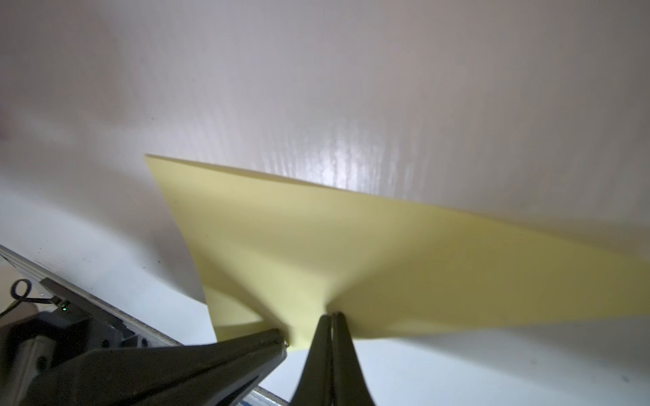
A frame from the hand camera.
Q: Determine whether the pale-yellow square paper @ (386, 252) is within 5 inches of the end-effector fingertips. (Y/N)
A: Y.
